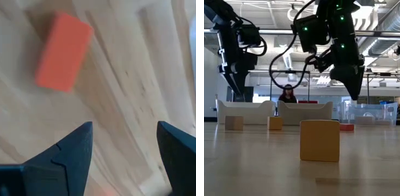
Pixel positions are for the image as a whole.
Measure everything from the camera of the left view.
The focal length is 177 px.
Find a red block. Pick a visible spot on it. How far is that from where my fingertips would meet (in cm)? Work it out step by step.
Where the fingertips would meet: at (127, 128), depth ≈ 10.9 cm
Red block: at (63, 52), depth ≈ 14.2 cm
Ahead = object depth - fingertip depth = 14.2 - 10.9 = 3.3 cm
Right of the fingertips ≈ -4.8 cm
Down from the fingertips ≈ -5.6 cm
Total distance = √(ahead² + right² + down²) = √(3.3² + (-4.8)² + (-5.6)²) = 8.1 cm
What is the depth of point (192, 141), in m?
0.078
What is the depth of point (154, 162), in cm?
29.0
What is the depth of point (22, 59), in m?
0.148
